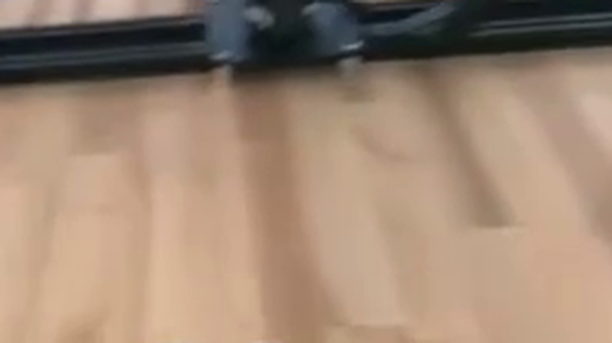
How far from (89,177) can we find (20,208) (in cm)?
5.8

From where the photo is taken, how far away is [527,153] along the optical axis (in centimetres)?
60.4

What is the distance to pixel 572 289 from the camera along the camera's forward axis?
0.50m

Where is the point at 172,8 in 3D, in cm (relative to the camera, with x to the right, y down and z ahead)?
(-13.3, -15.9, 76.5)

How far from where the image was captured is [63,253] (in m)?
0.50

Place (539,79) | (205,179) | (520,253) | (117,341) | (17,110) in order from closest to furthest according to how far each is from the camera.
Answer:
1. (117,341)
2. (520,253)
3. (205,179)
4. (17,110)
5. (539,79)

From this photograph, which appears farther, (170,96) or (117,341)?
(170,96)

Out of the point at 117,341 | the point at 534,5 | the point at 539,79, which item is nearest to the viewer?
the point at 117,341

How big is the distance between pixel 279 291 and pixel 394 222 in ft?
0.33

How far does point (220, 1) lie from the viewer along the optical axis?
65.7 cm

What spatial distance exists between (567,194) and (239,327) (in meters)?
0.25

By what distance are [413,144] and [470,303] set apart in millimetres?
161

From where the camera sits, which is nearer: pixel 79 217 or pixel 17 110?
pixel 79 217

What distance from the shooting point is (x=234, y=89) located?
664 millimetres

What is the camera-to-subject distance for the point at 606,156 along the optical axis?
0.60 meters

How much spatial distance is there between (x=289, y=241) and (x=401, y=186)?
9.7 cm

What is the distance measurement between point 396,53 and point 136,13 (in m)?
0.25

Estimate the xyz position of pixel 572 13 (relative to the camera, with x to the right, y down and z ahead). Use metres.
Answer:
(0.223, -0.134, 0.740)

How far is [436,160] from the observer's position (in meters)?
0.59

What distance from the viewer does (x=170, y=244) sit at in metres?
0.51

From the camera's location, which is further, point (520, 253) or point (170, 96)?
point (170, 96)

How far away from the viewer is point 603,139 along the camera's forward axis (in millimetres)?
620

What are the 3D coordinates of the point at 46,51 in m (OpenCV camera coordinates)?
(-0.235, -0.110, 0.683)
